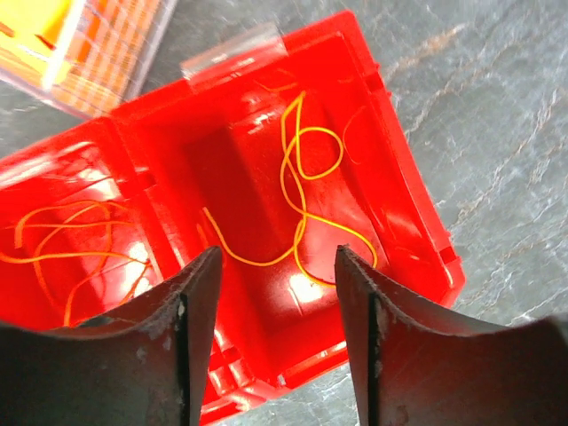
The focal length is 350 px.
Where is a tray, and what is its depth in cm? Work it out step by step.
Pixel: (404, 191)
Opposite edges: (147, 94), (277, 396)
Size in the image = √((277 - 147)² + (396 - 94)²) = 329 px
Physical size ≈ 16.8 cm
Distance from the camera = focal length · physical size / size in the image = 350 · 16.8 / 329 = 17.9 cm
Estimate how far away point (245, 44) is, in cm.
15.1
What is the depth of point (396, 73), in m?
0.235
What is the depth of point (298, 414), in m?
0.247
